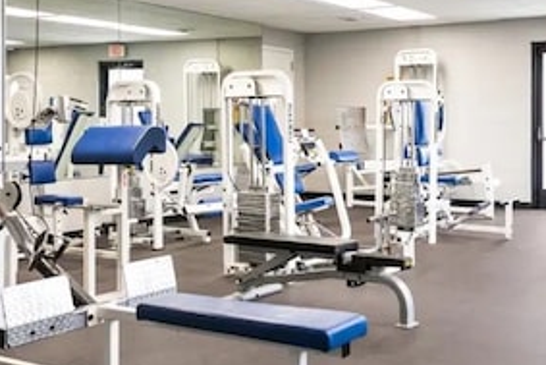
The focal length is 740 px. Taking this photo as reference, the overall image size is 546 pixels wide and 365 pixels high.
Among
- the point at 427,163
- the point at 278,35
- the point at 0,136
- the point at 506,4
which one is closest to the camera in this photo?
the point at 0,136

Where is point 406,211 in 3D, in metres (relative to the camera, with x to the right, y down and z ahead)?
(1.15, 0.25, 6.30)

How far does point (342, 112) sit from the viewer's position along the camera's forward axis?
7.33m

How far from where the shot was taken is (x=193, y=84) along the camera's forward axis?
366 inches

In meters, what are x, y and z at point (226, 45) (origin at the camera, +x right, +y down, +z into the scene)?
(-0.59, -1.79, 9.81)

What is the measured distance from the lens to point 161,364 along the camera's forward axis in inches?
142

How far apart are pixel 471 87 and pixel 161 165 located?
16.0 ft

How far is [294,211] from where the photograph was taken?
208 inches

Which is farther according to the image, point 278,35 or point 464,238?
point 278,35

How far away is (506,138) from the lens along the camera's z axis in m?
9.62

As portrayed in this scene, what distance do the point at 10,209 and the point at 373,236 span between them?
440 centimetres

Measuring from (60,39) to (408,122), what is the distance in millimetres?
3933

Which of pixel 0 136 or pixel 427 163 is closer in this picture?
pixel 0 136

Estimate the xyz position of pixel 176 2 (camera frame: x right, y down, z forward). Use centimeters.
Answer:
(-107, -203, 852)

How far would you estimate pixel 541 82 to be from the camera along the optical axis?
9.39m

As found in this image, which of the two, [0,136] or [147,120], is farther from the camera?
[147,120]

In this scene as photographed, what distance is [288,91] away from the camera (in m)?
5.20

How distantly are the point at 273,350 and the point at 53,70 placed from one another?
5.36m

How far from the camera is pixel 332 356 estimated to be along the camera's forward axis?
360cm

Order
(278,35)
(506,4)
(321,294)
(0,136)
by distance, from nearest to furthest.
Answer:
1. (0,136)
2. (321,294)
3. (506,4)
4. (278,35)

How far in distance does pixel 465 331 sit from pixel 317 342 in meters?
1.82

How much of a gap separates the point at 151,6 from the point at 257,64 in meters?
1.83

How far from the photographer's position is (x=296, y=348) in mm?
2577
